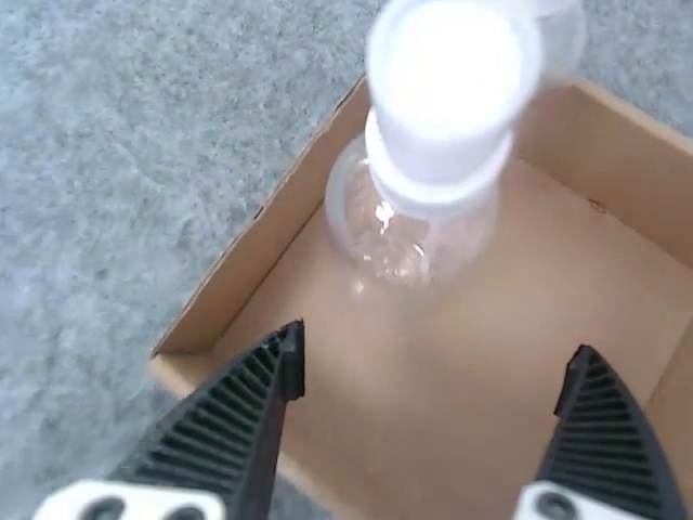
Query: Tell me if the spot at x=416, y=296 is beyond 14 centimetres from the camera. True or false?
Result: true
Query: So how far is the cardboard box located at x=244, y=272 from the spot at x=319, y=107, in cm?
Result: 9.7 centimetres
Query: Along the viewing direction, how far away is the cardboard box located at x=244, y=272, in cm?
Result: 17.6 centimetres
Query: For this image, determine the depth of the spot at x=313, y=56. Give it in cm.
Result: 23.9 centimetres
